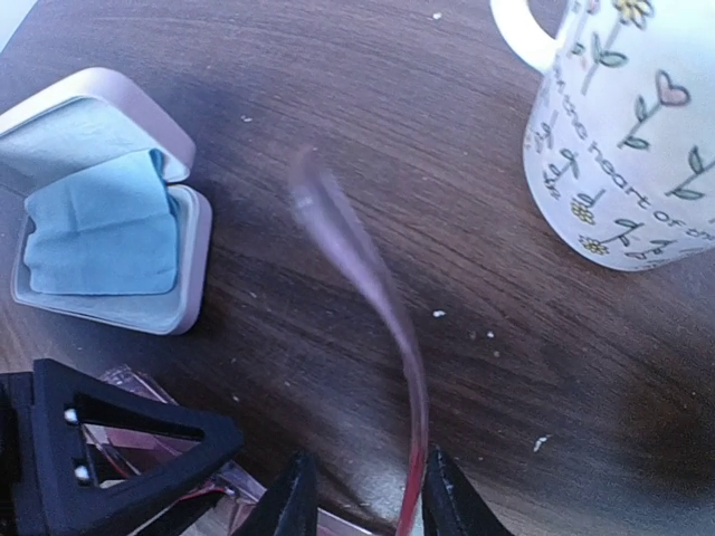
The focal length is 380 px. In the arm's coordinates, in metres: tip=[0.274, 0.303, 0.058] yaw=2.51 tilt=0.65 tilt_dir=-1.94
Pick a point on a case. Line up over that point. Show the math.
Case: pixel (93, 117)
Spot straight below the gripper: (393, 430)
Error right in the image: about -0.111 m
Error up in the image: about 0.122 m
Image right, in the arm's axes = (cos(yaw), sin(yaw)) = (cos(2.51), sin(2.51)) = (-0.807, 0.590)
Image up, in the arm's axes = (-sin(yaw), cos(yaw)) = (-0.590, -0.807)
Move = error right * image right + error up * image up = -0.111 * (-0.807, 0.590) + 0.122 * (-0.590, -0.807) = (0.018, -0.164) m
New position = tip + move = (0.274, 0.303) + (0.018, -0.164) = (0.292, 0.139) m
Length of the move = sqrt(0.018^2 + (-0.164)^2) = 0.165 m
Already lined up (within 0.02 m)? 0.165 >= 0.02, so no
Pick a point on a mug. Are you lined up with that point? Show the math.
Mug: pixel (619, 139)
Spot straight below the gripper: (393, 430)
Error right in the image: about 0.064 m
Error up in the image: about 0.075 m
Image right, in the arm's axes = (cos(yaw), sin(yaw)) = (cos(2.51), sin(2.51)) = (-0.807, 0.590)
Image up, in the arm's axes = (-sin(yaw), cos(yaw)) = (-0.590, -0.807)
Move = error right * image right + error up * image up = 0.064 * (-0.807, 0.590) + 0.075 * (-0.590, -0.807) = (-0.096, -0.023) m
New position = tip + move = (0.274, 0.303) + (-0.096, -0.023) = (0.178, 0.280) m
Length of the move = sqrt((-0.096)^2 + (-0.023)^2) = 0.099 m
Lined up (within 0.02 m)? 0.099 >= 0.02, so no
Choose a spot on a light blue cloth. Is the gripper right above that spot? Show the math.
Light blue cloth: pixel (105, 237)
Spot straight below the gripper: (393, 430)
Error right in the image: about -0.146 m
Error up in the image: about 0.086 m
Image right, in the arm's axes = (cos(yaw), sin(yaw)) = (cos(2.51), sin(2.51)) = (-0.807, 0.590)
Image up, in the arm's axes = (-sin(yaw), cos(yaw)) = (-0.590, -0.807)
Move = error right * image right + error up * image up = -0.146 * (-0.807, 0.590) + 0.086 * (-0.590, -0.807) = (0.067, -0.156) m
New position = tip + move = (0.274, 0.303) + (0.067, -0.156) = (0.341, 0.147) m
Length of the move = sqrt(0.067^2 + (-0.156)^2) = 0.170 m
Lined up (within 0.02 m)? 0.170 >= 0.02, so no
